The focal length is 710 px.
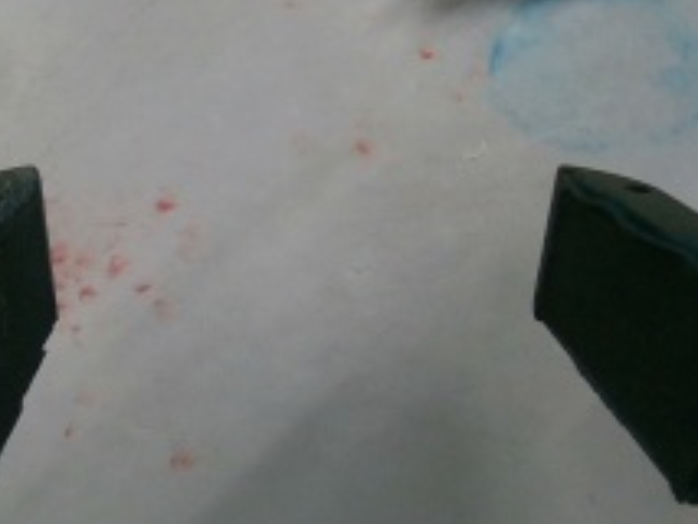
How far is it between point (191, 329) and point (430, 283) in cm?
4.8

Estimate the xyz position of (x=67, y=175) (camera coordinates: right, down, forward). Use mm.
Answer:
(-69, -21, 167)

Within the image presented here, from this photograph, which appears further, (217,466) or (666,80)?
(666,80)

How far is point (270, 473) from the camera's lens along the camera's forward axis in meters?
0.124

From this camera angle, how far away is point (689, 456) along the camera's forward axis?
0.080 metres

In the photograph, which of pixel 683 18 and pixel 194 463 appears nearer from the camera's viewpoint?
pixel 194 463

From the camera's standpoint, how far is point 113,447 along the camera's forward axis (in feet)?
0.426

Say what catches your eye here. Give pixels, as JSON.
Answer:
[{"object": "blue ring", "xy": [607, 73]}]

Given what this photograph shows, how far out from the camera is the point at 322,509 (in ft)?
0.392

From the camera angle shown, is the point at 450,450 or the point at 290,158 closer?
the point at 450,450

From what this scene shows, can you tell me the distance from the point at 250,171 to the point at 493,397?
7.1 cm

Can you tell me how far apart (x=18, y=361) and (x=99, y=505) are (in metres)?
0.045

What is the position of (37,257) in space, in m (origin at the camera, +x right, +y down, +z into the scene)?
(-0.046, -0.001, 0.101)

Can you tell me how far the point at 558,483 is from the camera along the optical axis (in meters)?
0.117

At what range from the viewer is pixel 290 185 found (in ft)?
0.505

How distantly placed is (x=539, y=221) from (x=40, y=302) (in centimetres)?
9.2

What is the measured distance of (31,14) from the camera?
7.94 inches

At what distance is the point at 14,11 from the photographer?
0.204 m
